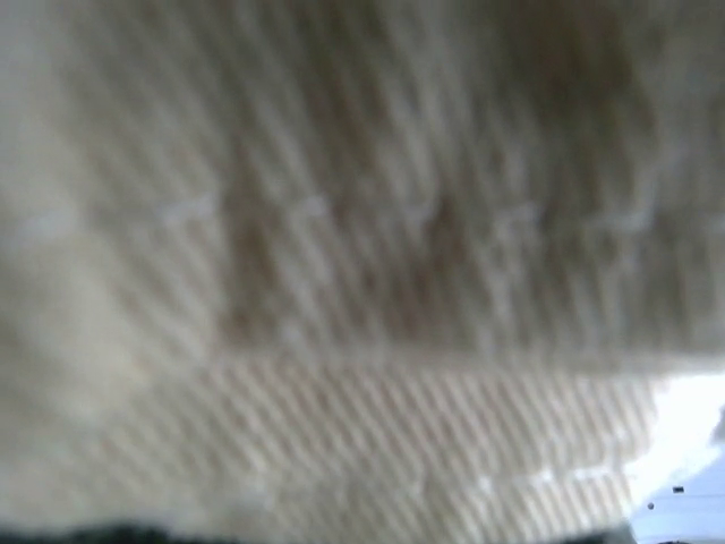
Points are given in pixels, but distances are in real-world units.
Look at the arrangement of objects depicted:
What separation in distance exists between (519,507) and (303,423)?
1.6 cm

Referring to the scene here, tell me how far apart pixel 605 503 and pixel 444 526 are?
0.041 feet

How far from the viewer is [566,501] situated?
0.104 feet

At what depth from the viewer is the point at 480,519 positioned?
0.030 metres

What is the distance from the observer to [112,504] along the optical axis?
0.098 feet

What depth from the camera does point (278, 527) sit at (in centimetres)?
3.2

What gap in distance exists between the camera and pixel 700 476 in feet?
1.159

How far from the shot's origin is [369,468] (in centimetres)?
3.2

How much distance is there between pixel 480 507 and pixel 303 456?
1.3 cm

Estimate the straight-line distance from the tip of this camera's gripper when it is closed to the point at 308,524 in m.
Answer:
0.116

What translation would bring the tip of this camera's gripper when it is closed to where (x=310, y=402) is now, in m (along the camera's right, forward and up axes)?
(0.004, -0.117, 0.016)

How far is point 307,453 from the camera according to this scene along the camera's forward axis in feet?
0.103

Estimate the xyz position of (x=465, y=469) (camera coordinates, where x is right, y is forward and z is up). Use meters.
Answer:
(0.007, 0.032, -0.014)

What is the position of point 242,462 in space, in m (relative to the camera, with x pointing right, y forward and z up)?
(-0.009, 0.031, -0.013)

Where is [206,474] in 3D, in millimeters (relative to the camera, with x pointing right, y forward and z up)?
(-12, 31, -14)

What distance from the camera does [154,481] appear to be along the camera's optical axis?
0.031 m

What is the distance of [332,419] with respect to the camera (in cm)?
3.1
